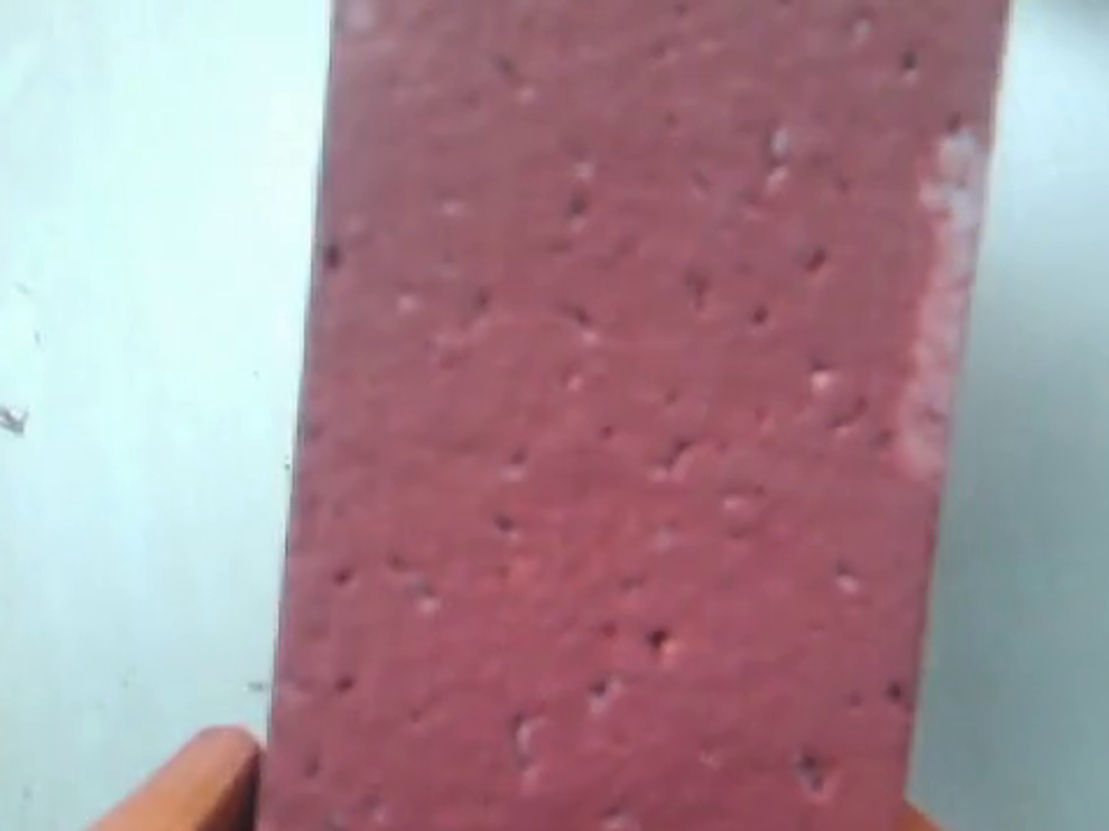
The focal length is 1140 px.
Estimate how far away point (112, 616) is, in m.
0.356
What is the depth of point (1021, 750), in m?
0.250
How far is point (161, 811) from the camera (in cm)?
9.4
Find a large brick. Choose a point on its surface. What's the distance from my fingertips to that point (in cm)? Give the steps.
Where the fingertips would meet: pixel (523, 811), depth ≈ 12.0 cm
Large brick: pixel (648, 249), depth ≈ 8.3 cm
Forward = object depth − fingertip depth = 8.3 − 12.0 = -3.7 cm
Right of the fingertips ≈ 0.9 cm
Down from the fingertips ≈ -5.1 cm
Total distance = √(forward² + right² + down²) = √((-3.7)² + 0.9² + (-5.1)²) = 6.4 cm
